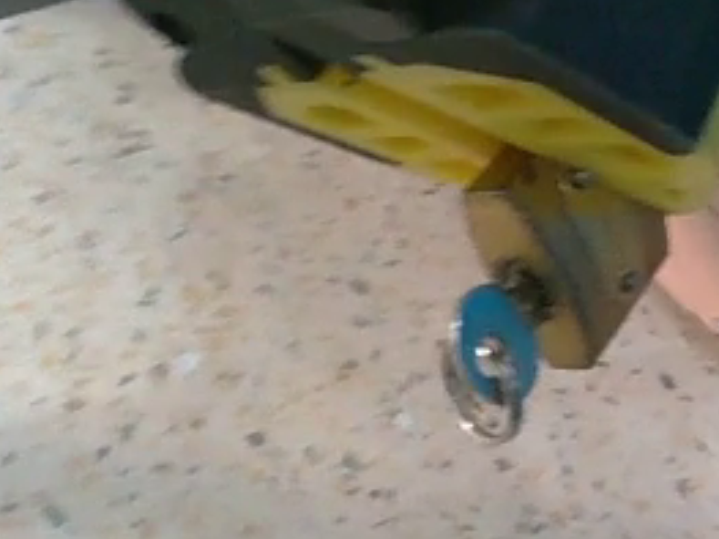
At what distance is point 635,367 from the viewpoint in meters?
0.23

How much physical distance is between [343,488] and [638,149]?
0.329 ft

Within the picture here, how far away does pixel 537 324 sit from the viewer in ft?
0.46

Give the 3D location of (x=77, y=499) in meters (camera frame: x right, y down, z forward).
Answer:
(-0.045, 0.037, 0.183)

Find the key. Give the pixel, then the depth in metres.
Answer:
[490,340], 0.135 metres

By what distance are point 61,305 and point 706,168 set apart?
4.85 inches

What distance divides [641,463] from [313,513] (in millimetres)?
69

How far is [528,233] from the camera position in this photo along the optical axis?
0.431 ft

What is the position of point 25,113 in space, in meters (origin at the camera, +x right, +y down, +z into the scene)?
(-0.065, -0.031, 0.220)

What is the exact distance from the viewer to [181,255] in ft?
0.70

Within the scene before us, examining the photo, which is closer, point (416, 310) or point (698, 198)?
point (698, 198)

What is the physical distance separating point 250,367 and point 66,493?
39 millimetres

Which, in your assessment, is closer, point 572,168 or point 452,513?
point 572,168

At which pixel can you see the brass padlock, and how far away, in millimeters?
[578, 264], 137 millimeters

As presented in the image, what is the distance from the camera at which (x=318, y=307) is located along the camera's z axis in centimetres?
21.4

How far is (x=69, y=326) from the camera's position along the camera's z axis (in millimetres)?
198

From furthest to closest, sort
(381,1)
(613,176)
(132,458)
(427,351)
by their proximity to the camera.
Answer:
1. (427,351)
2. (132,458)
3. (613,176)
4. (381,1)

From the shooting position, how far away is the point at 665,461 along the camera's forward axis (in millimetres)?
218

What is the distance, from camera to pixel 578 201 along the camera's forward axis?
0.14m
